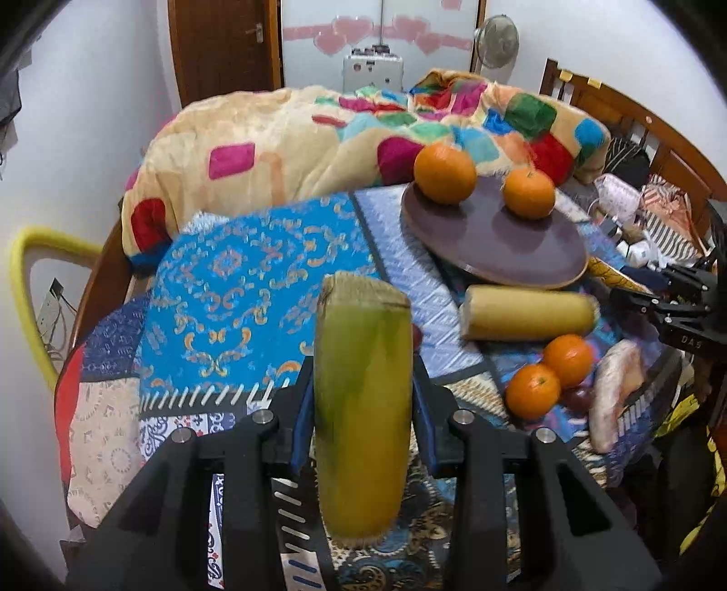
Input: What's the z-distance of pixel (374, 179) from the camera?
Output: Looks like 44.0 centimeters.
Input: Which sits in front relative to the camera, pixel (577, 213) or pixel (314, 171)?
Output: Closer: pixel (577, 213)
Input: Let me check the distance from pixel (209, 295) to pixel (250, 251).
Output: Around 5.7 centimeters, point to point.
Input: distance camera pixel (284, 451)
Output: Roughly 6.5 centimeters.
Input: How far are pixel (374, 179) and pixel (314, 171) from each other?
Output: Close to 10.3 centimeters.
Input: For pixel (250, 251) and pixel (209, 295), whose distance to the camera is larger?
Output: My answer is pixel (250, 251).
